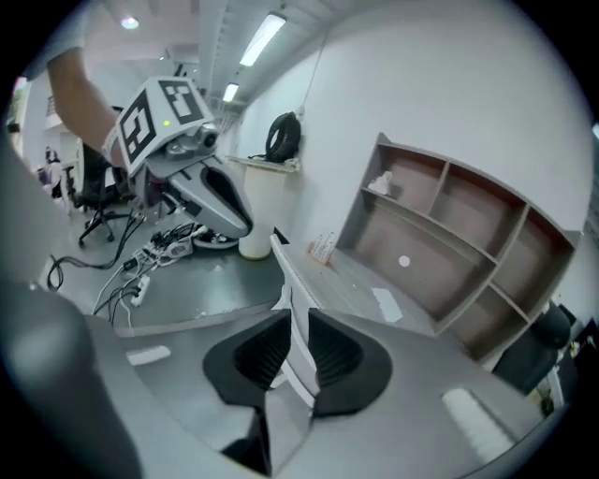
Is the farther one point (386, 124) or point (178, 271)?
point (178, 271)

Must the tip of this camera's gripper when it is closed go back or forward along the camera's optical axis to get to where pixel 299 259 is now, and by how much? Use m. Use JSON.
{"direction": "forward", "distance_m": 0.471}

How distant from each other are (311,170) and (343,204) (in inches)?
17.30

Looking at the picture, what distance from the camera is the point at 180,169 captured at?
0.352 ft

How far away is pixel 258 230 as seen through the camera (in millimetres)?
1050

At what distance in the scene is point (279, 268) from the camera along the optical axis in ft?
3.767

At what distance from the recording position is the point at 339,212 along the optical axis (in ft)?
2.870

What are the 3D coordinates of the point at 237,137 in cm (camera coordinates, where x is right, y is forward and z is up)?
(-197.7, 371.9, 321.8)

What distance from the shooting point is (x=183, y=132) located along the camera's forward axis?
3.89 inches

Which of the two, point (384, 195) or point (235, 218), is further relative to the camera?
point (384, 195)

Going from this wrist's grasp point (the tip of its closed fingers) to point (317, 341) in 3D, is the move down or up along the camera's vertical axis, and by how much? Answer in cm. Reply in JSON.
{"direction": "down", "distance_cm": 2.3}

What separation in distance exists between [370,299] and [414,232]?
361 mm

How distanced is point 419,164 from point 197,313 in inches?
52.33

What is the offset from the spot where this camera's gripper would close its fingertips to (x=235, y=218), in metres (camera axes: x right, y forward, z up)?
(-0.061, 0.034, 0.075)

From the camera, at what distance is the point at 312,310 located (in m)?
0.099

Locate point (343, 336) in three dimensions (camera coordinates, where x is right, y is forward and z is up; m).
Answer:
(0.024, 0.068, -0.055)

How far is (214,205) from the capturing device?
12.5 cm

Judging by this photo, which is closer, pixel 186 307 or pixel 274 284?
pixel 186 307

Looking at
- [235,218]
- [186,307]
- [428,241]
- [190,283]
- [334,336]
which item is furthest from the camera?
[190,283]

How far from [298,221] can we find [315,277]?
2.632 feet

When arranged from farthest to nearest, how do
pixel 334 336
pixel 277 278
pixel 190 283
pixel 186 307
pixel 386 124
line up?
1. pixel 277 278
2. pixel 190 283
3. pixel 186 307
4. pixel 386 124
5. pixel 334 336

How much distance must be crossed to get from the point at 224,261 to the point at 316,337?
3.679 ft

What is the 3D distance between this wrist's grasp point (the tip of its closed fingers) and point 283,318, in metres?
0.015

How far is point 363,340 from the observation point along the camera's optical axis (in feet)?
0.194

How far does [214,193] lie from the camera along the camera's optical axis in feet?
0.432

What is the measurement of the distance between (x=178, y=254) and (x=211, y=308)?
1.760 feet

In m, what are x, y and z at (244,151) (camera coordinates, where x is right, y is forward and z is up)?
(-1.253, 2.817, 2.019)
